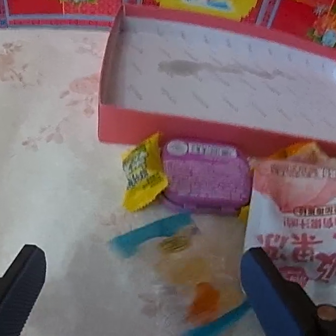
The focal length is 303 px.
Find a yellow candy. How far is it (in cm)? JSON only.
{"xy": [142, 173], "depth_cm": 16.0}
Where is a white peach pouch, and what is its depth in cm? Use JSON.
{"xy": [317, 232], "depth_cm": 11.9}
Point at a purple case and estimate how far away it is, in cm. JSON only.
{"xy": [206, 177], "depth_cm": 17.3}
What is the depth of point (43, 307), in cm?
13.2
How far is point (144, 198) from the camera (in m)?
0.162
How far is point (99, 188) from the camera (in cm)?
18.0
